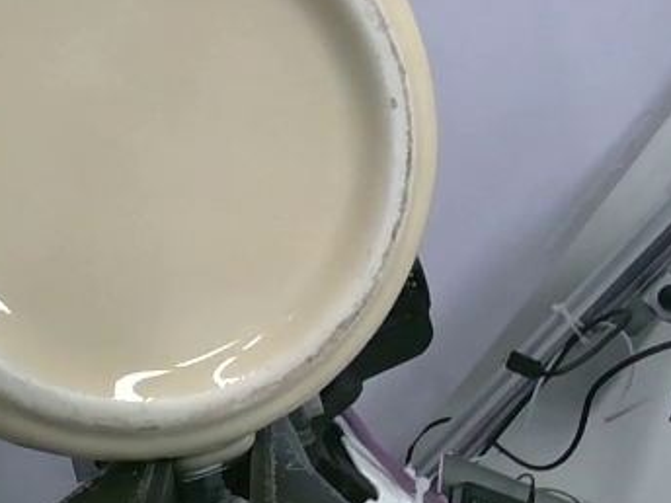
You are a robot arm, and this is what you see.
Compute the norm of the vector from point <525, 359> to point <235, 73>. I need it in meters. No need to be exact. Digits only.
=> 0.56
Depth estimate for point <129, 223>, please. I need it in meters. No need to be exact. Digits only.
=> 0.10
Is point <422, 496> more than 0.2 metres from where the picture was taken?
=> Yep
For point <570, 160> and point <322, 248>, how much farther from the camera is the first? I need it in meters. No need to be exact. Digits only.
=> 0.66
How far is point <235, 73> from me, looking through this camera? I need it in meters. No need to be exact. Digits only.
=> 0.10
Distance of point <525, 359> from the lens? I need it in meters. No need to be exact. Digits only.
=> 0.63
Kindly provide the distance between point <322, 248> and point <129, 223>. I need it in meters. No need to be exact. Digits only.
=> 0.03
